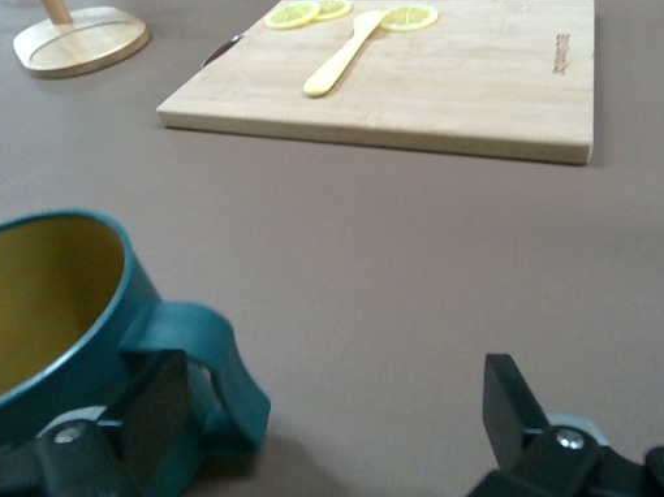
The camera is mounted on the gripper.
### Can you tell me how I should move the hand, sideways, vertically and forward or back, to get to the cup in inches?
left by 4.5 / up by 0.5 / forward by 1.5

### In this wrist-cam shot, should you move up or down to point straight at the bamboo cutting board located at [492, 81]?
up

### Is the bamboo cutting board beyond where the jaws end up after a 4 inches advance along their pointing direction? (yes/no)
yes

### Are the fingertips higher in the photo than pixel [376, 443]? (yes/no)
yes

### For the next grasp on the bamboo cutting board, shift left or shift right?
right

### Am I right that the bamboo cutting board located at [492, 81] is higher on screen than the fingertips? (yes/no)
yes

